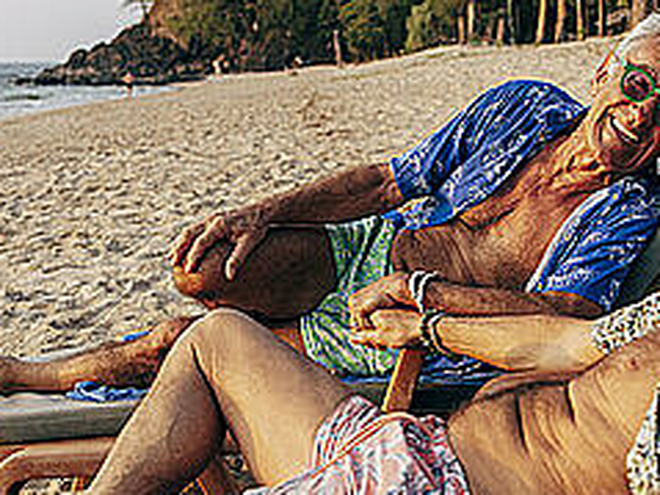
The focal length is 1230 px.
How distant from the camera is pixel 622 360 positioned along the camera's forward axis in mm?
1994

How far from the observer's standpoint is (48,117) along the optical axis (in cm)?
2433

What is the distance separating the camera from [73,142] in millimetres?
16773

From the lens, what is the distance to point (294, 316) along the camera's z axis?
3.69m

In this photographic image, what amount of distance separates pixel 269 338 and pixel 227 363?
0.10 m

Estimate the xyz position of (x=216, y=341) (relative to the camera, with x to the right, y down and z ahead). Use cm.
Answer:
(-23, 19, 245)

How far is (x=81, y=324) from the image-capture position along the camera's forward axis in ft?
19.1

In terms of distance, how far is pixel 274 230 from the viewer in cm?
369

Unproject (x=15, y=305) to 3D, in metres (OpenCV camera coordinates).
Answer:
(-1.64, 0.30, 6.40)

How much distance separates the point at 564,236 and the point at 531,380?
1142mm

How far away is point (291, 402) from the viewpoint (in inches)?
91.3

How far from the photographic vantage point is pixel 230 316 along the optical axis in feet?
8.14

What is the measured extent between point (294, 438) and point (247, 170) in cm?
969

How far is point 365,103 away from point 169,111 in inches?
170

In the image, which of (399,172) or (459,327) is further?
(399,172)

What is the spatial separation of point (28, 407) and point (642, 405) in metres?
1.70

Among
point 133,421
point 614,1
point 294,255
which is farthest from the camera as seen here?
point 614,1

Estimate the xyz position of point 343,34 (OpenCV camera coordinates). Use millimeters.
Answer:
(534, -8374, 48902)

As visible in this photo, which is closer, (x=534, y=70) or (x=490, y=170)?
(x=490, y=170)

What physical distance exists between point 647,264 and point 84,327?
10.5ft

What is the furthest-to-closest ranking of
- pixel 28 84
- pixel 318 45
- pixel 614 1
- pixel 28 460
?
pixel 28 84 > pixel 318 45 > pixel 614 1 > pixel 28 460

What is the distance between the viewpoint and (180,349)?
2.49 m

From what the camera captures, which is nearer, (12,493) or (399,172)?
(12,493)
